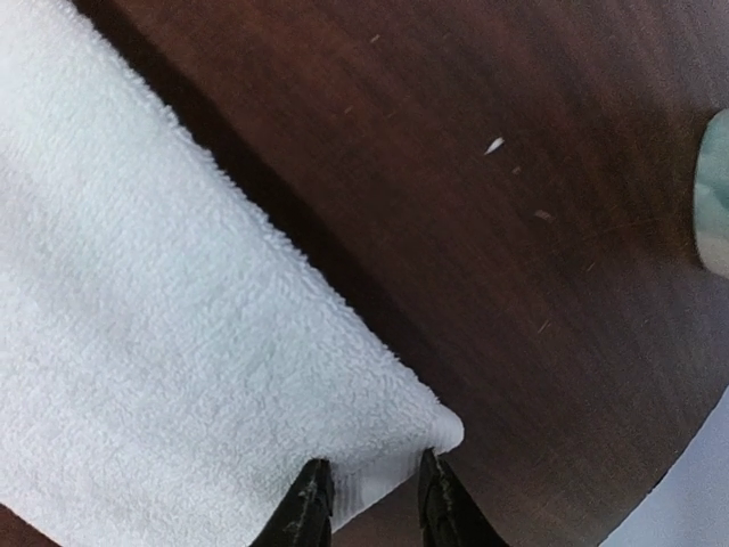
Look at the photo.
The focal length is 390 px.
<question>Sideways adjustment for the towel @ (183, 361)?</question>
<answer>Left 1.6 in</answer>
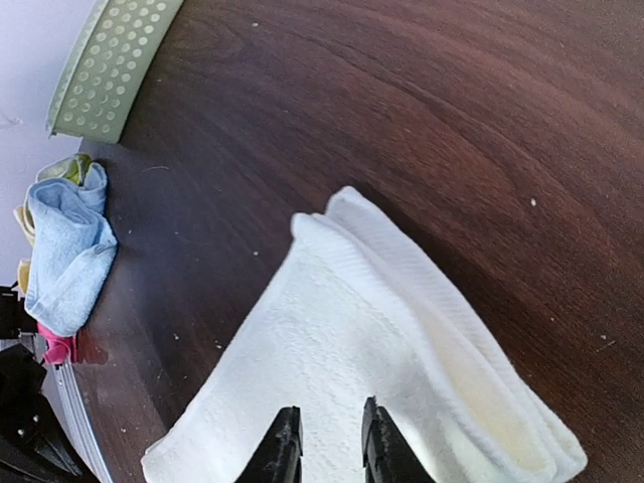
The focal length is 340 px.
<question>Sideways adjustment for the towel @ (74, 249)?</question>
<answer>Left 10.4 in</answer>
